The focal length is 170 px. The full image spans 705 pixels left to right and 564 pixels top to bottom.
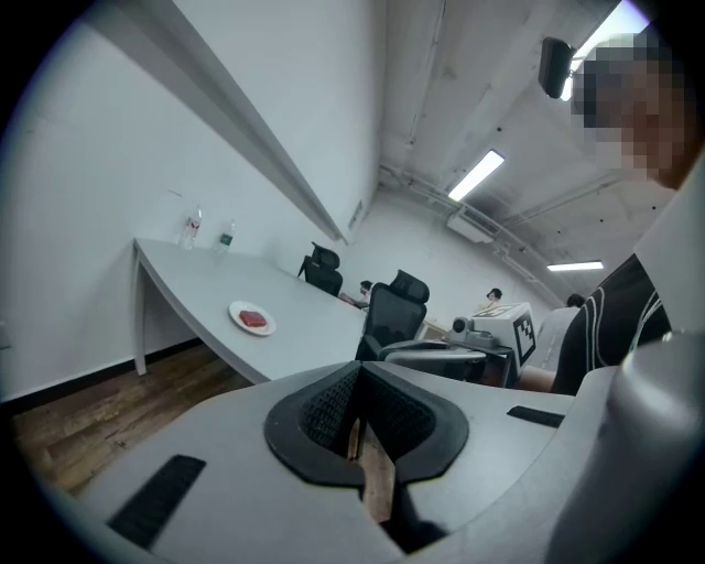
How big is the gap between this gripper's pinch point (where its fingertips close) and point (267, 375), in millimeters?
290

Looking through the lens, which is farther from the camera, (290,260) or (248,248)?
(290,260)

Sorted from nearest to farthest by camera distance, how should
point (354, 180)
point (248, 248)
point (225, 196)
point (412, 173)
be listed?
point (225, 196) < point (248, 248) < point (354, 180) < point (412, 173)

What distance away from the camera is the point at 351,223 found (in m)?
3.161

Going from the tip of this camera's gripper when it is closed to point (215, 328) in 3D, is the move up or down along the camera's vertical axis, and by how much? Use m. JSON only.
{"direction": "down", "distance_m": 0.058}

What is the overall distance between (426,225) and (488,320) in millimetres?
4194

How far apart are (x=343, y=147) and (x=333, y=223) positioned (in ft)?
3.537

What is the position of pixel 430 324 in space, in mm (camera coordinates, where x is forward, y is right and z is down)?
(3452, 1656, 954)

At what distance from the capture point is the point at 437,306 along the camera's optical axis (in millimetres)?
3796

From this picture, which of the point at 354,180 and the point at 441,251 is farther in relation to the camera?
the point at 441,251

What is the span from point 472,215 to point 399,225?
1660 mm

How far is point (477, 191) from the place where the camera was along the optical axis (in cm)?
247.5

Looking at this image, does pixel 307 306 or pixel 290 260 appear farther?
pixel 290 260

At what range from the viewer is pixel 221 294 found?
1.510 feet

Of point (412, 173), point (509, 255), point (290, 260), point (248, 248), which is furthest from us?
point (509, 255)

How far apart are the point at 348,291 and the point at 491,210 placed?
369.3cm

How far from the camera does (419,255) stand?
382.7cm

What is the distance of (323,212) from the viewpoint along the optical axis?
191.8cm

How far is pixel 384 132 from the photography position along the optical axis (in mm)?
2060

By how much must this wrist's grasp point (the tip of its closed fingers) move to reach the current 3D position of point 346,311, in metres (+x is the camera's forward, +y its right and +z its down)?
(0.933, -0.065, 0.135)

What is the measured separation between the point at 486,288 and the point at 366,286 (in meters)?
3.307

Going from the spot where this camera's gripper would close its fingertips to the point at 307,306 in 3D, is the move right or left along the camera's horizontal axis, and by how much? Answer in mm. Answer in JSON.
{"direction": "left", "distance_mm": 238}

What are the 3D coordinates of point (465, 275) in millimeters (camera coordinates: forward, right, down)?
(3710, 2737, -140)

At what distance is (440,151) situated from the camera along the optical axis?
204.9 cm

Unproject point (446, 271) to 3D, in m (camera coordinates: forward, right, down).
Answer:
(3.766, 2.227, -0.245)

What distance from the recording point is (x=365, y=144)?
1.807 m

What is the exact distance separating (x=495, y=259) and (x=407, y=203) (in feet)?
9.007
